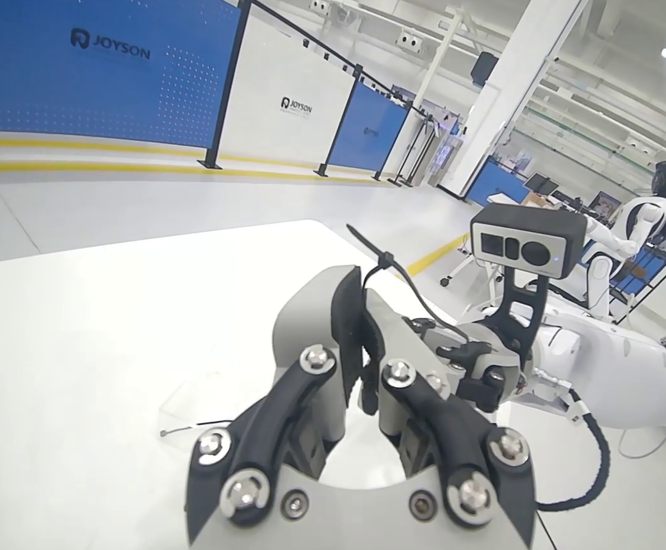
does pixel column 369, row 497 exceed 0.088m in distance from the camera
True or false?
False
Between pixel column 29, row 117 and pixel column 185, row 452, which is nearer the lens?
Pixel column 185, row 452
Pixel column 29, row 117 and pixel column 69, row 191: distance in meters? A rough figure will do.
0.4m
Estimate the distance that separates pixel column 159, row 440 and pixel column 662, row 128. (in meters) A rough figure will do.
6.3m
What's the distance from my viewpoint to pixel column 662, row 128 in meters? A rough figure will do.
3.7m
